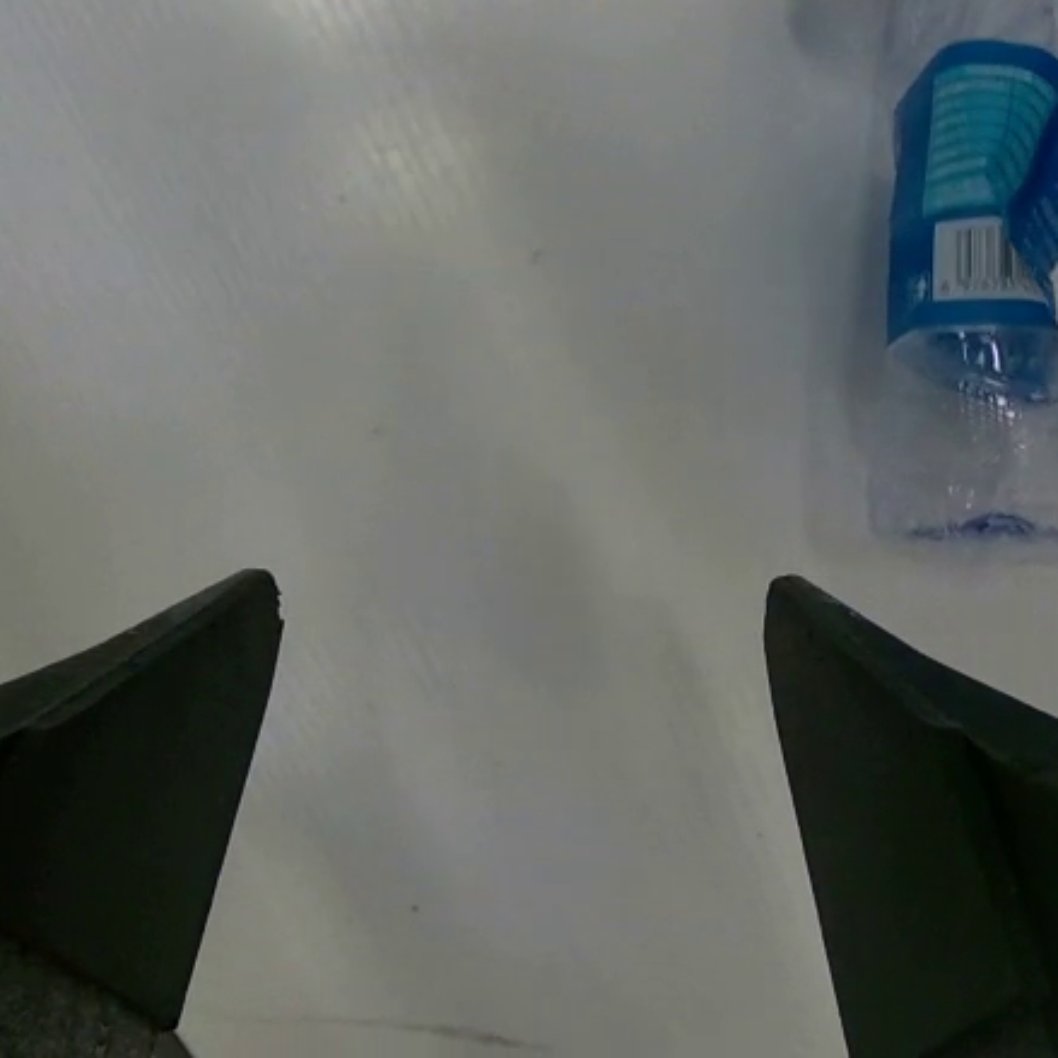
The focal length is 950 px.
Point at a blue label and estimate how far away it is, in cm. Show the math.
Pixel: (1001, 148)
Edges: (991, 323), (1009, 44)
Apparent size = √((1009 - 991)² + (323 - 44)²) = 280 px
True size ≈ 6.0 cm
Distance = focal length × true size / apparent size = 950 × 6.0 / 280 = 20.4 cm
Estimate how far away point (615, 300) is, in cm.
25.2
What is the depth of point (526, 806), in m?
0.271
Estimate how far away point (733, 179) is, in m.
0.251
